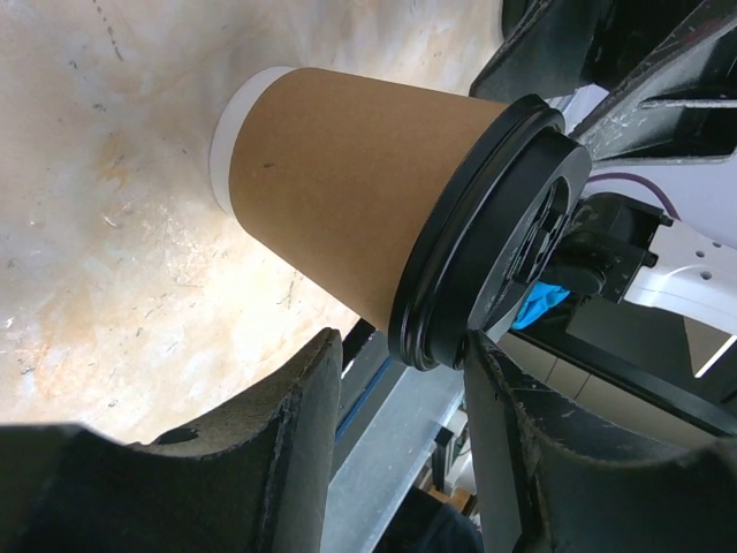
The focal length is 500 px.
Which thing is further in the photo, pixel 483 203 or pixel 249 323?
pixel 249 323

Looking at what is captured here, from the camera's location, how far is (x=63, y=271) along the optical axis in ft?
0.47

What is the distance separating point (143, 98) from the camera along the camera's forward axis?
0.459ft

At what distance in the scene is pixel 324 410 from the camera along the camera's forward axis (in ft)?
0.37

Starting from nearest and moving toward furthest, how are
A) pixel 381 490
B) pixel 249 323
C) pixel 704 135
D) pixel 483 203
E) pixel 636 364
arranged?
pixel 483 203 < pixel 704 135 < pixel 249 323 < pixel 381 490 < pixel 636 364

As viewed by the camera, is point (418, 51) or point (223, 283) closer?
point (223, 283)

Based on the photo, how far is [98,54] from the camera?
125 mm

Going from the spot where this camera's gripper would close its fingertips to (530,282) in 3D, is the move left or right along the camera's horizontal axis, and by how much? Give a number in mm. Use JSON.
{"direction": "right", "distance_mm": 45}

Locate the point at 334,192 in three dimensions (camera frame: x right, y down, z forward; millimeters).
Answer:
(-9, -23, 136)

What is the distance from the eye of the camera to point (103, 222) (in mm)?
147

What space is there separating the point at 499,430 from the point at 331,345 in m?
0.05

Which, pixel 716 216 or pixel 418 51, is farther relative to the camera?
pixel 716 216

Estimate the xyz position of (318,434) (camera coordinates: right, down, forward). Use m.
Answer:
(-0.010, 0.033, 0.104)

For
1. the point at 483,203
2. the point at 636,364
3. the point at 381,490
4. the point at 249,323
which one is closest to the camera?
the point at 483,203

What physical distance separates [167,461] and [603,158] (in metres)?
0.17

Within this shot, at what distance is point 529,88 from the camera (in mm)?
213

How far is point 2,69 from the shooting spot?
111mm

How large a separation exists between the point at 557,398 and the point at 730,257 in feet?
1.26

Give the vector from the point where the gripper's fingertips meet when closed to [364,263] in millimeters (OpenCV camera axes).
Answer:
(-11, -23, -16)

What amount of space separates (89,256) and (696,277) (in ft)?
1.33

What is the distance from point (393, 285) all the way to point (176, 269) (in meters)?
0.09

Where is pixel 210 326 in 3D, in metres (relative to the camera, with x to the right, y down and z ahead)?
(-0.065, 0.021, 0.210)

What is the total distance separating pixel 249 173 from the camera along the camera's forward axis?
156mm

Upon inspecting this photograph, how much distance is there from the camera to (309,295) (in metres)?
0.27

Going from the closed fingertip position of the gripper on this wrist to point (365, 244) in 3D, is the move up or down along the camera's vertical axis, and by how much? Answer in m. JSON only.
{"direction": "up", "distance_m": 0.028}

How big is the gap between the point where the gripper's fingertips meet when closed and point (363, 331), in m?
0.23

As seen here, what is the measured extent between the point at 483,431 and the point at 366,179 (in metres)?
0.07
